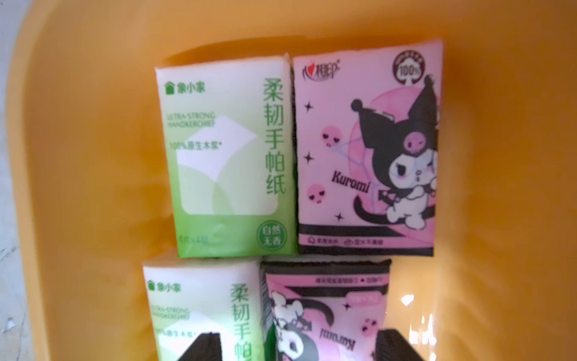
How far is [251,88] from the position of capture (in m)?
0.104

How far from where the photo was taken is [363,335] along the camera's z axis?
105 millimetres

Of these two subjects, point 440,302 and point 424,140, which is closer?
point 424,140

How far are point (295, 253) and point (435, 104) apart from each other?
0.072 meters

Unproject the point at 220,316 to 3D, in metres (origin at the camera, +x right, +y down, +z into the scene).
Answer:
(-0.028, 0.053, 0.113)

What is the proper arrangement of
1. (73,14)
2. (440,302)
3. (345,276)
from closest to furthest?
(73,14)
(345,276)
(440,302)

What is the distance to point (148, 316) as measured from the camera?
124mm

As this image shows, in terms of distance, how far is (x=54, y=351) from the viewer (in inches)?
3.58

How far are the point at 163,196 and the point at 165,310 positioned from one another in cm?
4.8

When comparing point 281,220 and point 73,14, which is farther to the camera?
point 281,220

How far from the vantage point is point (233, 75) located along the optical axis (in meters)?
0.104

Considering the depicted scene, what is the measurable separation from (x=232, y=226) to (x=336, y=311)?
0.170 feet

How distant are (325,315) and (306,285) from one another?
14mm

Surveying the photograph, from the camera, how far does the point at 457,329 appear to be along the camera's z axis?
0.128 meters

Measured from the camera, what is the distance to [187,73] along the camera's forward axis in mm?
106

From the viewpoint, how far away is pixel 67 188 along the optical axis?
94 mm

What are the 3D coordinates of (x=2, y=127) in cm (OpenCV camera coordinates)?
(-16.0, -2.7, 15.7)

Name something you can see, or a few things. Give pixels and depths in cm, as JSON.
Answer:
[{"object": "pink packet", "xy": [325, 337], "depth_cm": 10.7}, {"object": "storage box", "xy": [36, 176], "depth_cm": 8.6}]
